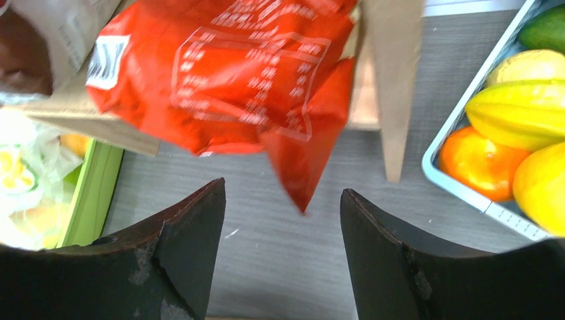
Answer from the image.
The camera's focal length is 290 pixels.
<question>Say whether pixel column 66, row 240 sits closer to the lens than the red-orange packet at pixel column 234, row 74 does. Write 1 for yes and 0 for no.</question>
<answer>0</answer>
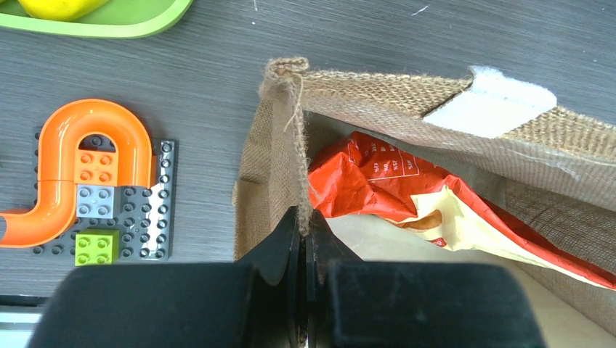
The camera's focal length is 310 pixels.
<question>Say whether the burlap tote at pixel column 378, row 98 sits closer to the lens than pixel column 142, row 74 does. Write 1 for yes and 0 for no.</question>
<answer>1</answer>
